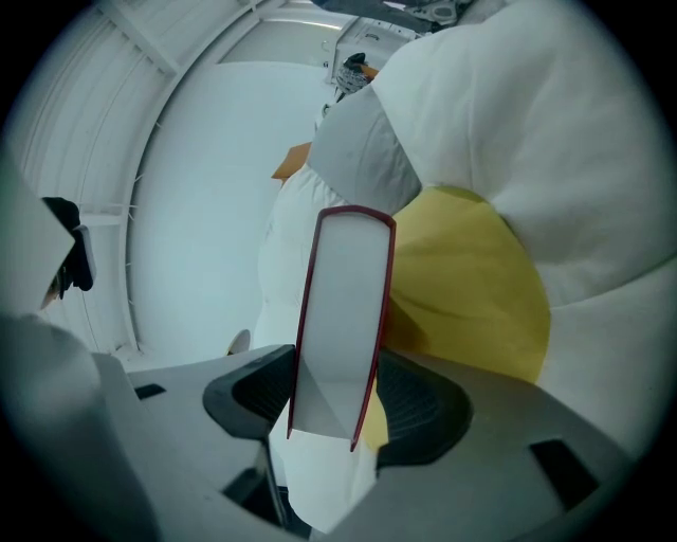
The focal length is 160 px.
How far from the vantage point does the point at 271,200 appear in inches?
50.35

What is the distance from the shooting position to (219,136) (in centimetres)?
108.6

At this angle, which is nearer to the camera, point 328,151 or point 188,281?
point 328,151

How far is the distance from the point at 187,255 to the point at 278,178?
1.228 m

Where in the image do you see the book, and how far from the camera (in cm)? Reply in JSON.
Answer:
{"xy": [344, 307], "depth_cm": 9.2}

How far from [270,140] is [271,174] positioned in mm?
341

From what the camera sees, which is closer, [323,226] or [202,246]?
[323,226]

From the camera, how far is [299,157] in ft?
3.441

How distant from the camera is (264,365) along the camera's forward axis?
65 millimetres

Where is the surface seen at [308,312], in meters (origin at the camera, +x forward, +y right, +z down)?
(0.092, -0.017, 0.028)

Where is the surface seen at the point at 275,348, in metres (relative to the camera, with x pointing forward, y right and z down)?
(0.087, -0.037, 0.050)

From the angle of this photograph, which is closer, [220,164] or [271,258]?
[271,258]

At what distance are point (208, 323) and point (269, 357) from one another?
6.591 ft

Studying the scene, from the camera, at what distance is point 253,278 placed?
1.391m

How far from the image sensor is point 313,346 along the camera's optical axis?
0.089 m

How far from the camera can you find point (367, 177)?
0.935 ft

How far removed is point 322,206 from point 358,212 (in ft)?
1.020

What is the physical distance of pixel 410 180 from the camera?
0.253 meters
